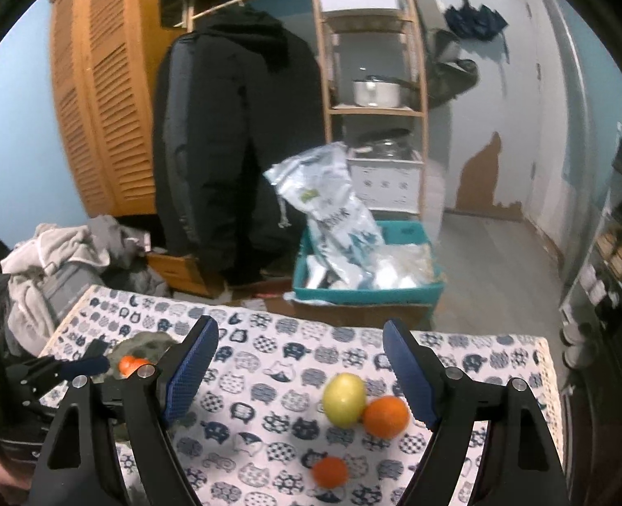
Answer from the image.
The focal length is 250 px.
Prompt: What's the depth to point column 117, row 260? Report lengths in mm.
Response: 790 mm

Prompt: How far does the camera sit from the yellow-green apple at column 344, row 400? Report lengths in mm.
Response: 292 mm

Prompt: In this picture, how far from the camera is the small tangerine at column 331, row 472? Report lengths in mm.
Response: 222 mm

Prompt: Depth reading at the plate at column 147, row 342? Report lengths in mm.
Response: 443 mm

